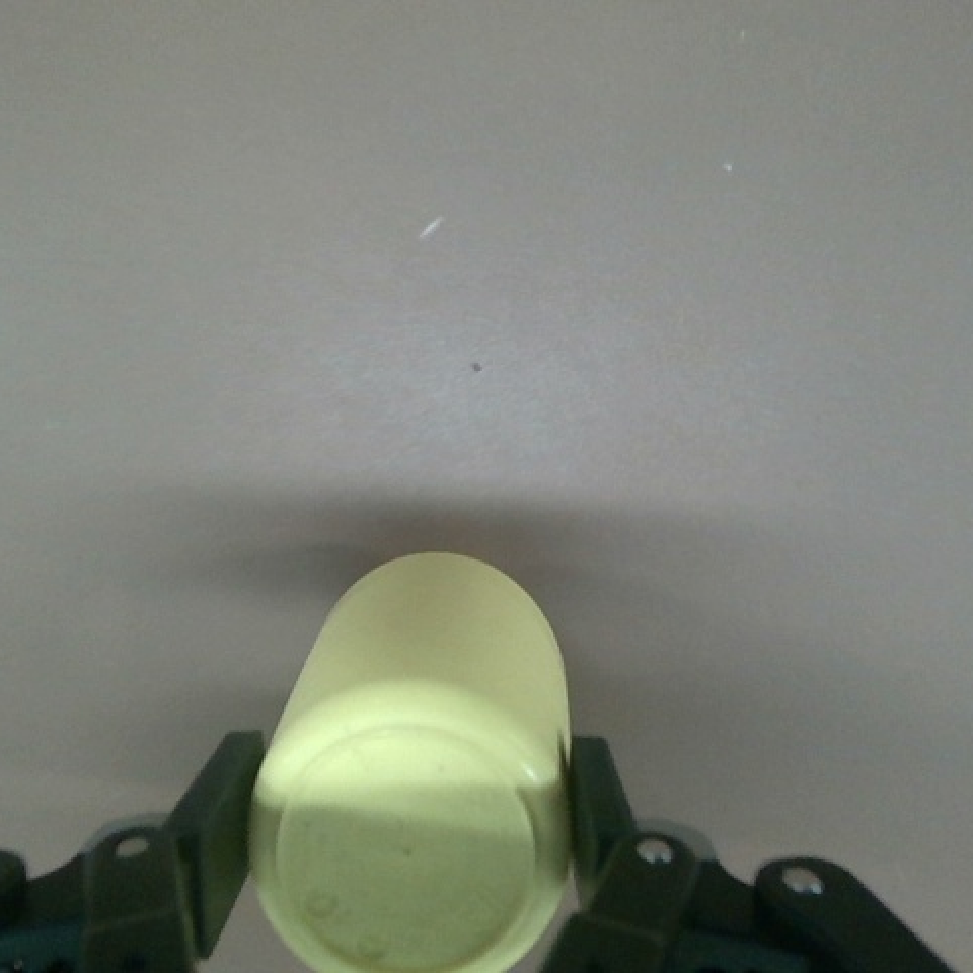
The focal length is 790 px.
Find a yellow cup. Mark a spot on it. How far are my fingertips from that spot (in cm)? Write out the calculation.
Where the fingertips would meet: at (421, 775), depth: about 16.4 cm
Yellow cup: at (412, 846), depth: about 12.9 cm
Forward = object depth - fingertip depth = 12.9 - 16.4 = -3.5 cm
Right of the fingertips: about 0.1 cm
Down from the fingertips: about -0.1 cm
Distance = sqrt(forward^2 + right^2 + down^2) = sqrt((-3.5)^2 + 0.1^2 + (-0.1)^2) = 3.5 cm
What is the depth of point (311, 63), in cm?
23.6
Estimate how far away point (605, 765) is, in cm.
14.2
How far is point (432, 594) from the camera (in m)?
0.186
